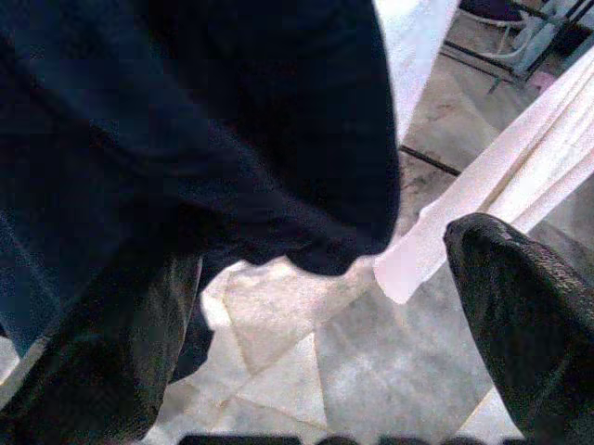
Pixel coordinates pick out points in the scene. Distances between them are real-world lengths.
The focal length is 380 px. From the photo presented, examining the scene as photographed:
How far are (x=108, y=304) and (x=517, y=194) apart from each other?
0.551m

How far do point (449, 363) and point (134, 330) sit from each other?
0.855 meters

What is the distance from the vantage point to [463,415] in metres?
0.734

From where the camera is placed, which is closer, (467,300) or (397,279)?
(467,300)

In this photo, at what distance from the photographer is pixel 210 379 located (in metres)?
0.689

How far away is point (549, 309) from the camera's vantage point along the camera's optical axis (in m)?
0.062

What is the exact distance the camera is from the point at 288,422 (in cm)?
67.3

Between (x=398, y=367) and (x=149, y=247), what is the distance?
0.788 meters

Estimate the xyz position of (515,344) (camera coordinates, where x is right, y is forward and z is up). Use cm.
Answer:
(4.2, 7.1, -2.4)

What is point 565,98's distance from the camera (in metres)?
0.432

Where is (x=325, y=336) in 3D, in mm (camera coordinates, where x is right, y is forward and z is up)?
(59, 775, -240)

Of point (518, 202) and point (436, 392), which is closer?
point (518, 202)

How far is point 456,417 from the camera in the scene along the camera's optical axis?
2.398 ft

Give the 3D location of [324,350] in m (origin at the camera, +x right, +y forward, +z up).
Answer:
(0.056, 0.758, -0.265)

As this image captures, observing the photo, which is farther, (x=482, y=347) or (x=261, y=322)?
(x=261, y=322)

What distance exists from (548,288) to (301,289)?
77.5cm

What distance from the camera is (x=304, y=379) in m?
0.720

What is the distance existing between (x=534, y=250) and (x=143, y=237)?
0.253ft

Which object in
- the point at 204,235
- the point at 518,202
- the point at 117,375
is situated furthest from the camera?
the point at 518,202

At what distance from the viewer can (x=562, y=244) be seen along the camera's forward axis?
102.2 cm

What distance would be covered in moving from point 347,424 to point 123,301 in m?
0.735

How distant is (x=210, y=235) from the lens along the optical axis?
3.36 inches

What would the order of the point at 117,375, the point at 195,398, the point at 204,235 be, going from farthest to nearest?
the point at 195,398, the point at 204,235, the point at 117,375
